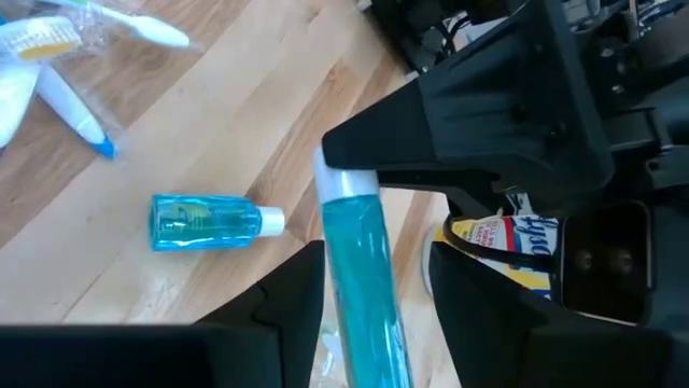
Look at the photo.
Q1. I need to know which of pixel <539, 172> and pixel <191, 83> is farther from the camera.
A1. Probably pixel <191, 83>.

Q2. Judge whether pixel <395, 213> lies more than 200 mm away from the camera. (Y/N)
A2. Y.

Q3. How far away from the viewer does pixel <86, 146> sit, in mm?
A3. About 203 mm.

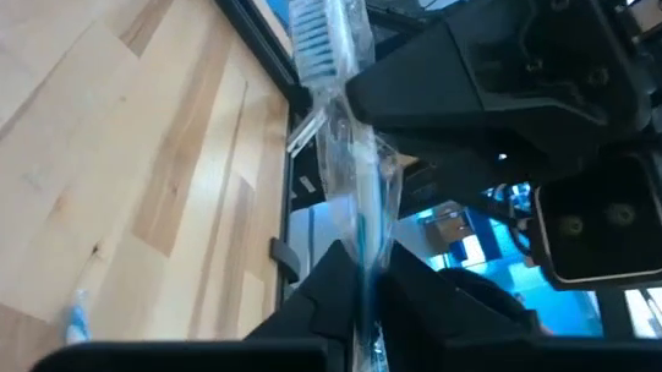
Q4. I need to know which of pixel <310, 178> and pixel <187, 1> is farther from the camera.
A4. Probably pixel <310, 178>.

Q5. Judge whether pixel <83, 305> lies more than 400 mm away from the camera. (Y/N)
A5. N.

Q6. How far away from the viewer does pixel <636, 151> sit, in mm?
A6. About 137 mm.

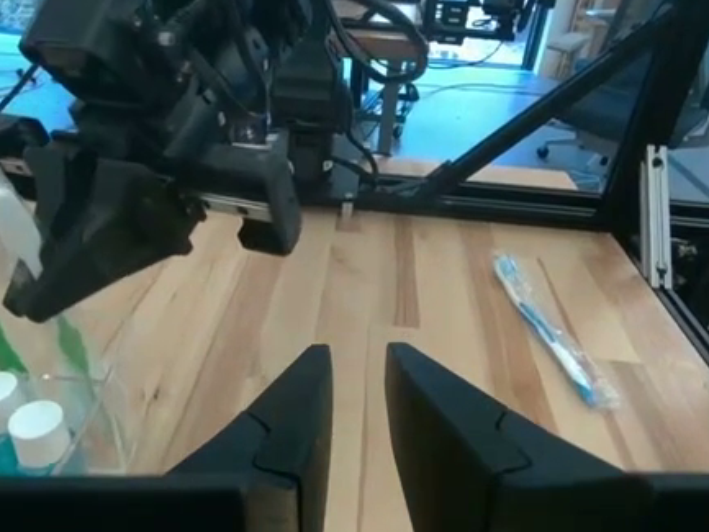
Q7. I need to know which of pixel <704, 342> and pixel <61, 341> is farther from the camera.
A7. Probably pixel <704, 342>.

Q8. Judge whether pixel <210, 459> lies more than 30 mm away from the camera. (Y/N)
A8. Y.

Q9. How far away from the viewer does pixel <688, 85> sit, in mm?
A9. About 547 mm.

